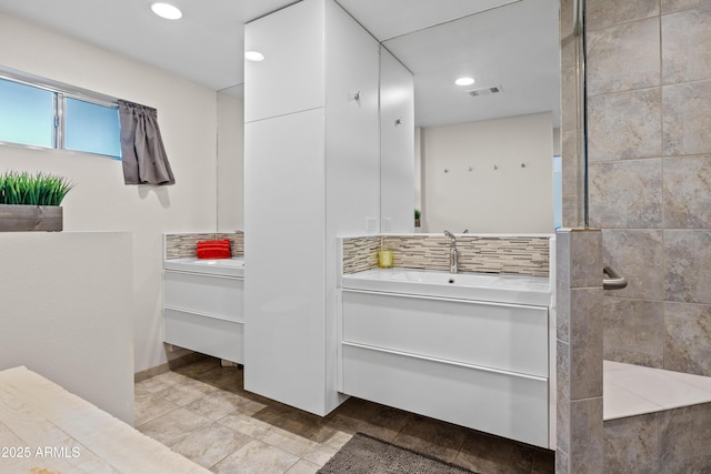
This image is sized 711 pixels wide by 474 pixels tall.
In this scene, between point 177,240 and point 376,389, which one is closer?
point 376,389

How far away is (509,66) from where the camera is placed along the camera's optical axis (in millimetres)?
2172

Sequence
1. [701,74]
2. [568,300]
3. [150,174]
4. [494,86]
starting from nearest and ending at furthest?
[568,300] < [701,74] < [494,86] < [150,174]

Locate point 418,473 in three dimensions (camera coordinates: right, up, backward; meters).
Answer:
(0.29, -1.11, -1.72)

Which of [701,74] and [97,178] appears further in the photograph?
[97,178]

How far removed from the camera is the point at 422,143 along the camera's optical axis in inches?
95.7

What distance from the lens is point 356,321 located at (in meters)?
2.00

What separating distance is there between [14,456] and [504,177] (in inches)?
87.9

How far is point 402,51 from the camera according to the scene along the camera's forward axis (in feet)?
8.04

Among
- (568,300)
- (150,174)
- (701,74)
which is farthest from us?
(150,174)

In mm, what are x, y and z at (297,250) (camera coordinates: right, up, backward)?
(-325, -74, -2055)

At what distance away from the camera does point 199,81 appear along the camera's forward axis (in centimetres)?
317

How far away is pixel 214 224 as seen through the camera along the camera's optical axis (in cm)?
340

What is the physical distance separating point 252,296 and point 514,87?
1.98 m

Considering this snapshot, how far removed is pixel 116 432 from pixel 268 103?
186 centimetres

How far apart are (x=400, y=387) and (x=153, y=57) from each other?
2.86 meters

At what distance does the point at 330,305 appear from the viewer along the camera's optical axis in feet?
6.58

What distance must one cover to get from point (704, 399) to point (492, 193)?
1292 mm

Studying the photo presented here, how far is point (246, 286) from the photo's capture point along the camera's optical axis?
2283 mm

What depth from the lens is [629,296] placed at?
1.84 meters

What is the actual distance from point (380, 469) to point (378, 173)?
1.68 metres

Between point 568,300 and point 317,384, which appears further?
point 317,384

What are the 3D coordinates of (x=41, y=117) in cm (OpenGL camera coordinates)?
(-202, 77, -237)
